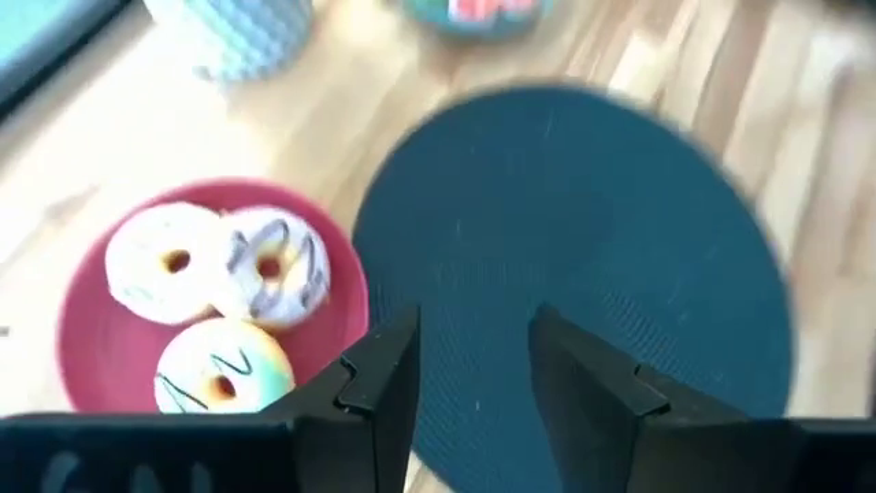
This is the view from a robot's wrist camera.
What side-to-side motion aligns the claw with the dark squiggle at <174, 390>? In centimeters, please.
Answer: 17.2cm to the left
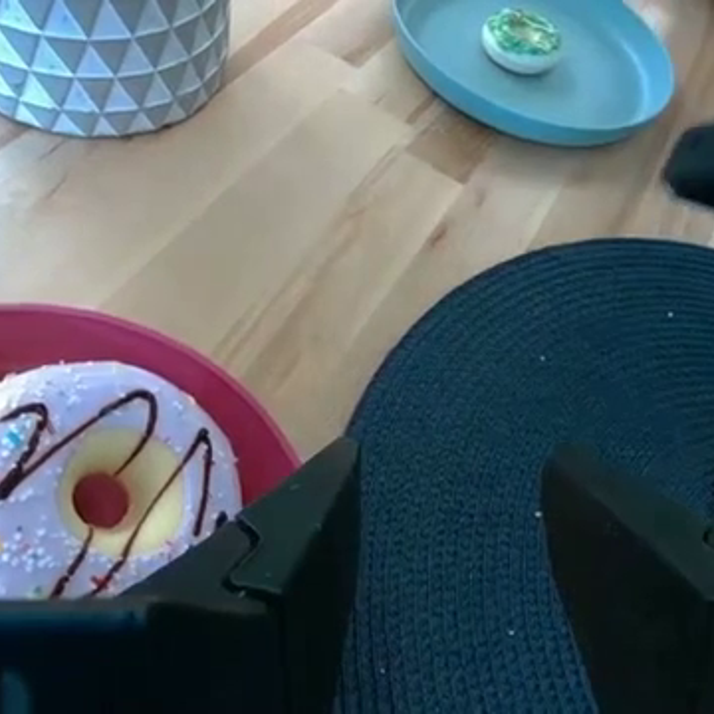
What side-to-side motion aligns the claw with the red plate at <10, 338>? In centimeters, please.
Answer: 14.4cm to the left
